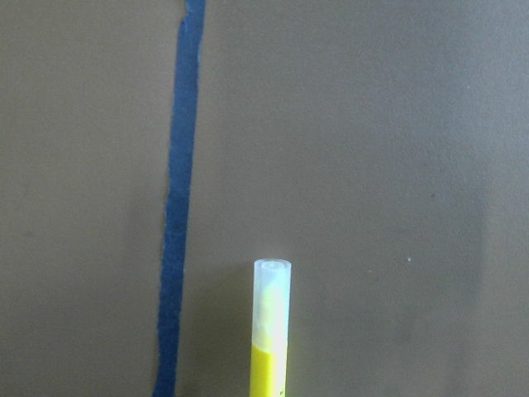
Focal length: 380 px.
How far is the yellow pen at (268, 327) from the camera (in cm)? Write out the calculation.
Actual size ≈ 1.5 cm
Endpoints: (252, 327), (286, 328)
Apparent size = √((286 − 252)² + (328 − 327)²) = 34 px
Depth = focal length × actual size ÷ apparent size = 380 × 1.5 ÷ 34 = 16.8 cm
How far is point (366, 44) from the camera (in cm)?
15.7
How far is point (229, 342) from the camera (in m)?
0.174
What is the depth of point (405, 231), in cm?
16.9
